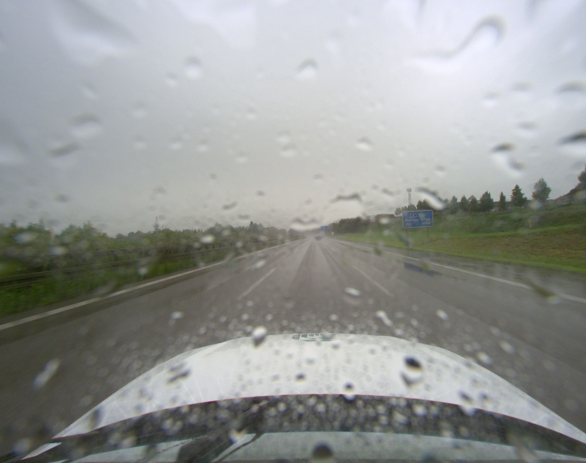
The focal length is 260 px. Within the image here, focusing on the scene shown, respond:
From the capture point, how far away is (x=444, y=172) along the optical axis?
93.6 ft

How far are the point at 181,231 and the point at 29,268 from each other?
25.1 feet

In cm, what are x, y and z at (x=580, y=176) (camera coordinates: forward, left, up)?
(3288, -3848, 728)

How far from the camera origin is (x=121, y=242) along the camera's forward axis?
1301cm

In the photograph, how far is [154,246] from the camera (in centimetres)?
1213

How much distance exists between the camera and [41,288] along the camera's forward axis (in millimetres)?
6601

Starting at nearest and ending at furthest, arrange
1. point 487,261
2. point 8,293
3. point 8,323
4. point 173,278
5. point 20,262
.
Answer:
1. point 8,323
2. point 8,293
3. point 20,262
4. point 173,278
5. point 487,261

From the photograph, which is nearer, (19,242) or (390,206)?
(19,242)

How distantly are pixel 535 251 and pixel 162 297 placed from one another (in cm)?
1891

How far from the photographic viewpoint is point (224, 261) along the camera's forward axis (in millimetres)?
16364

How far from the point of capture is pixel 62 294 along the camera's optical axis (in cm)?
724

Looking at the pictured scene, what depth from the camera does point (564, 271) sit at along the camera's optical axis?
8844 mm

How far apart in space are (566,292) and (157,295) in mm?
10092

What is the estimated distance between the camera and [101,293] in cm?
809

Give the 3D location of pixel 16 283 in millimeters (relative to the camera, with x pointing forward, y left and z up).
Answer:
(6417, 6202, -1164)

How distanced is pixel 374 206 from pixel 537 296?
86.8 ft

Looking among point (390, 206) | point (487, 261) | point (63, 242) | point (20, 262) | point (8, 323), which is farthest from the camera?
point (390, 206)

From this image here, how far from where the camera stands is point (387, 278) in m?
30.7

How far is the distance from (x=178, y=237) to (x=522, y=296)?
47.5ft

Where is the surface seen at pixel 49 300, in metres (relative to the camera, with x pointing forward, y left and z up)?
(6.69, 5.74, -1.62)

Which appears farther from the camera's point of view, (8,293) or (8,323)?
(8,293)

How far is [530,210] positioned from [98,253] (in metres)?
56.5

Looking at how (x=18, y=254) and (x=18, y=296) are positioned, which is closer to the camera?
(x=18, y=296)
